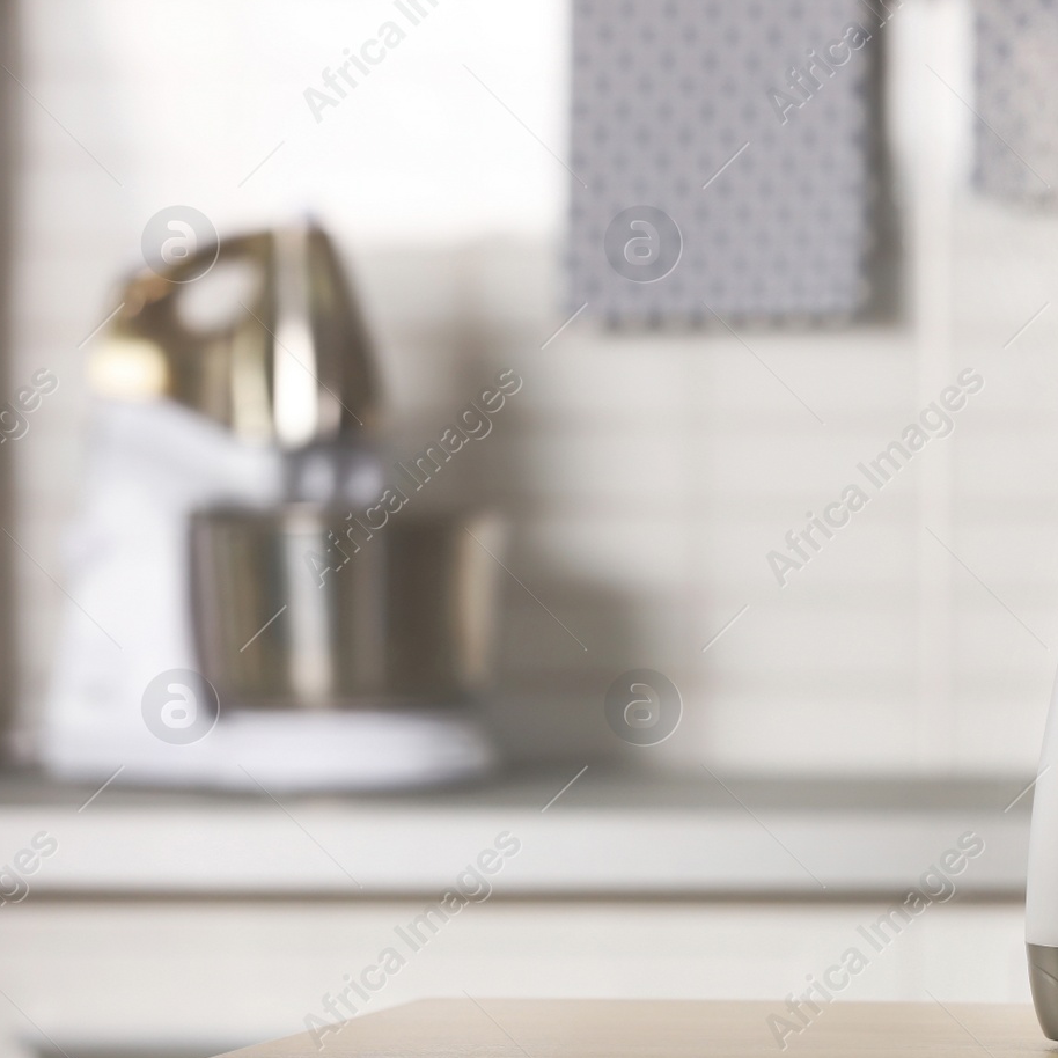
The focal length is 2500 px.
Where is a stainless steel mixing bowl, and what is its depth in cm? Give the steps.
Position in the image: (343, 605)
Edges: (195, 605), (494, 609)
Size in the image = √((494 - 195)² + (609 - 605)²) = 299 px
True size ≈ 18.3 cm
Depth = focal length × true size / size in the image = 2500 × 18.3 / 299 = 153.0 cm
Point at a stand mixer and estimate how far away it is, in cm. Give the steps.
Position in the image: (251, 552)
Edges: (207, 251), (296, 785)
Size in the image = √((296 - 207)² + (785 - 251)²) = 541 px
True size ≈ 33.6 cm
Depth = focal length × true size / size in the image = 2500 × 33.6 / 541 = 155.3 cm
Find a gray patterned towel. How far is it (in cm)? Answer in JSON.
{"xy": [720, 117], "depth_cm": 165.3}
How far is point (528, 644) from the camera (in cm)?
167.7
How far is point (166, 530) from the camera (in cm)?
155.0
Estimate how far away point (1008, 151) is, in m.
1.64
